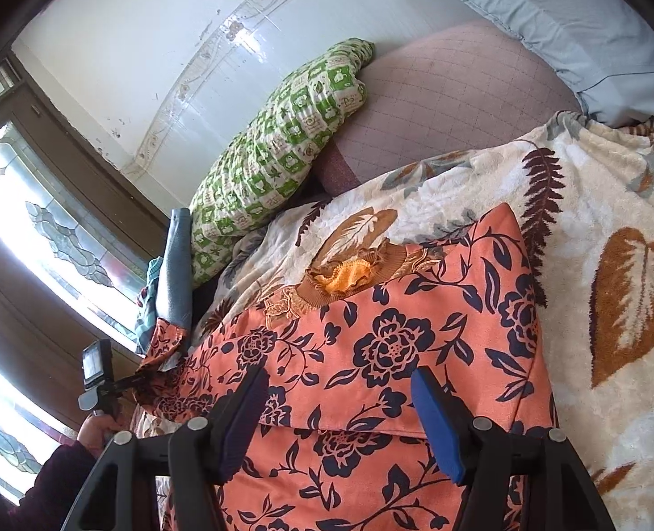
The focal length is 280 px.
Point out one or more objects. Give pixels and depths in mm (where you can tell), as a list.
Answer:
- pink cushion [444, 106]: 372 mm
- green patterned pillow [278, 150]: 457 mm
- leaf-print blanket [622, 293]

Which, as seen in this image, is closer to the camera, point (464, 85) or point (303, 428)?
point (303, 428)

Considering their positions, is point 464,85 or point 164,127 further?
point 164,127

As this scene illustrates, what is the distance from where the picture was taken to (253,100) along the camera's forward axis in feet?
2.44

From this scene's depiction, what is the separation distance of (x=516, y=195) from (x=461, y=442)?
0.30m

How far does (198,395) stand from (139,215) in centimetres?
103.1

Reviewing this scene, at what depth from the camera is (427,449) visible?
0.15m

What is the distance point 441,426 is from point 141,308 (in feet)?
2.55

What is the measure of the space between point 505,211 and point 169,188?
1.33m

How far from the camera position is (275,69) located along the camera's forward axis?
2.147ft

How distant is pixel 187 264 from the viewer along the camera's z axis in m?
0.58

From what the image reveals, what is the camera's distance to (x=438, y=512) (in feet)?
0.37

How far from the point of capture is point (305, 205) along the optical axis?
0.55m

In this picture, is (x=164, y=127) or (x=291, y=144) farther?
(x=164, y=127)

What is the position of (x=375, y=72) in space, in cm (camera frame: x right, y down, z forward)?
(8.6, -37.6, 42.8)

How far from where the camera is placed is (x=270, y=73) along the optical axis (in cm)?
66.6

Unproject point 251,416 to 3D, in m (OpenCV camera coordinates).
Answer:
(-0.029, 0.056, 0.089)

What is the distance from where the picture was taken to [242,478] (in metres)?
0.22
